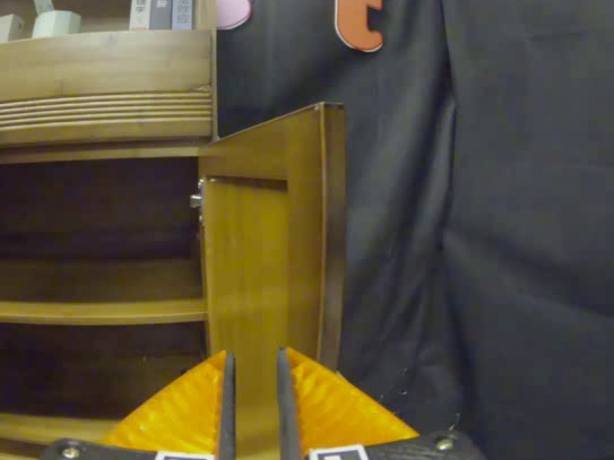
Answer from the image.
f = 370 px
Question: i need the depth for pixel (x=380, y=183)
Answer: 853 millimeters

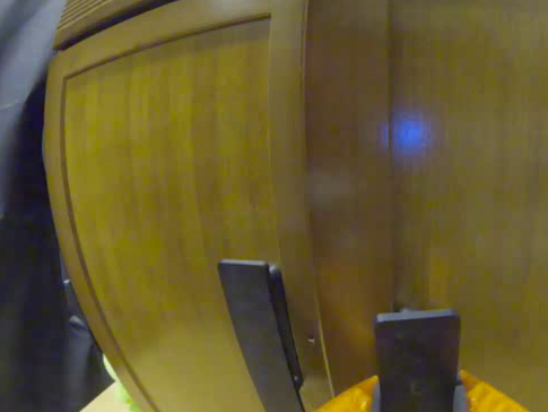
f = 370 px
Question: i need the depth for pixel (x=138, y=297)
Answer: 220 millimeters

